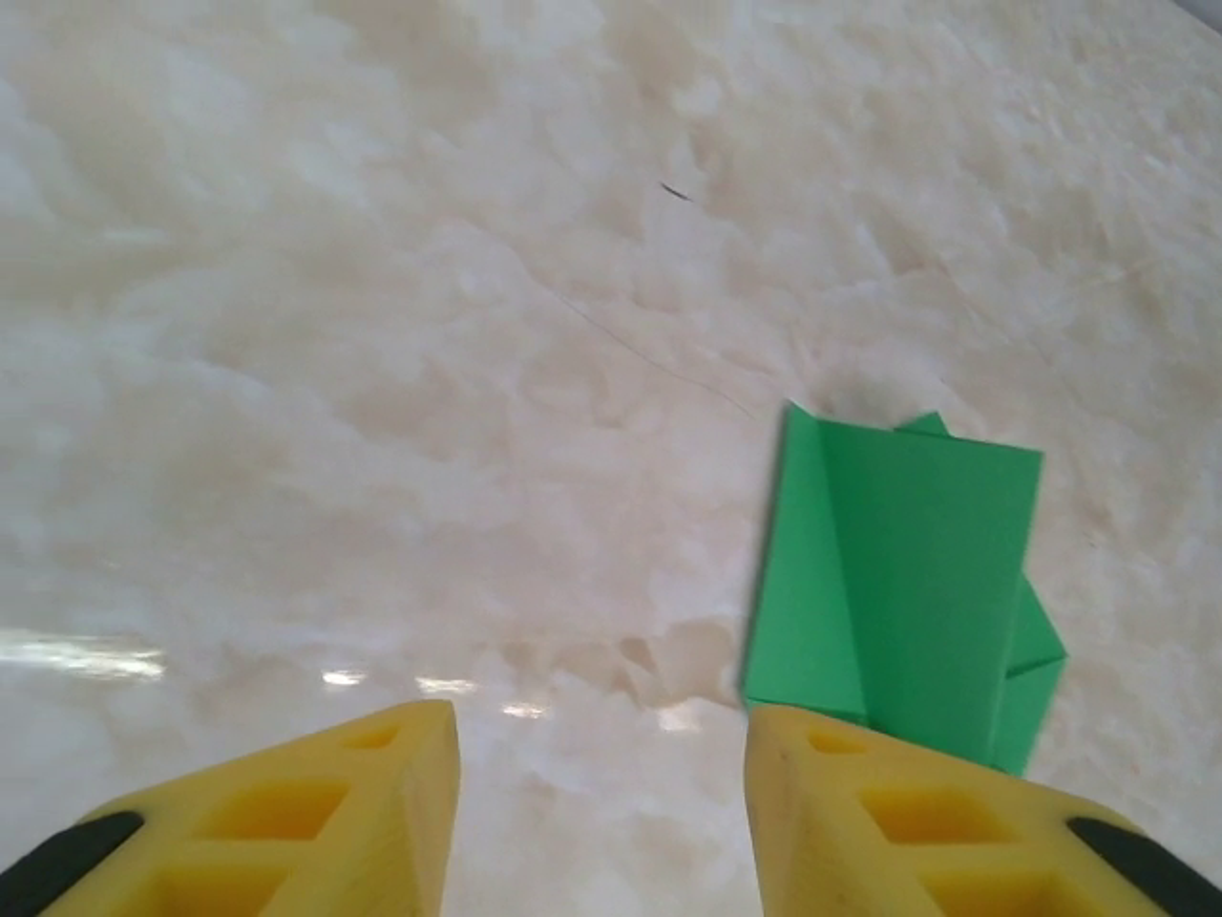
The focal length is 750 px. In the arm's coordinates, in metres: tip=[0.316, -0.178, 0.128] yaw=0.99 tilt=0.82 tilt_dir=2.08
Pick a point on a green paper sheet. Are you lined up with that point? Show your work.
Green paper sheet: pixel (888, 629)
Spot straight below the gripper: (403, 695)
Error right in the image ≈ 0.150 m
Error up in the image ≈ 0.019 m
Image right, in the arm's axes = (cos(yaw), sin(yaw)) = (cos(0.99), sin(0.99)) = (0.549, 0.836)
Image up, in the arm's axes = (-sin(yaw), cos(yaw)) = (-0.836, 0.549)
Move = error right · image right + error up · image up = 0.150 · (0.549, 0.836) + 0.019 · (-0.836, 0.549) = (0.066, 0.136) m
Target = tip + move = (0.316, -0.178) + (0.066, 0.136) = (0.382, -0.042) m
Length of the move = √(0.066² + 0.136²) = 0.151 m
Lined up (within 0.02 m)? 0.151 ≥ 0.02, so no
